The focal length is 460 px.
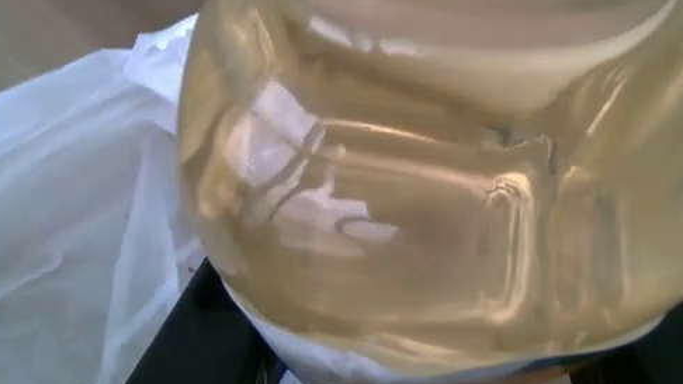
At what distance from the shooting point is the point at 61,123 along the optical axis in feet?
0.633

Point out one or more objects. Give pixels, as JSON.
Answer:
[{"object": "bottle", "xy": [465, 165]}]

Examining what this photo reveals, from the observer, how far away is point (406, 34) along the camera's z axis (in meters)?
0.184

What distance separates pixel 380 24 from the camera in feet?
0.612

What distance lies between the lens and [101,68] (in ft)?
0.682
